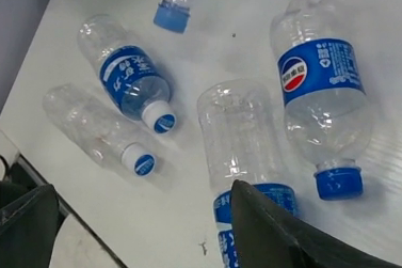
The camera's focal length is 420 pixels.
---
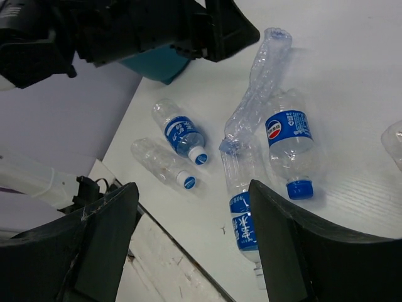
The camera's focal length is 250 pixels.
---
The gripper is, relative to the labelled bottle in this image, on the left.
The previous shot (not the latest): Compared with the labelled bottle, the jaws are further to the right in the image.
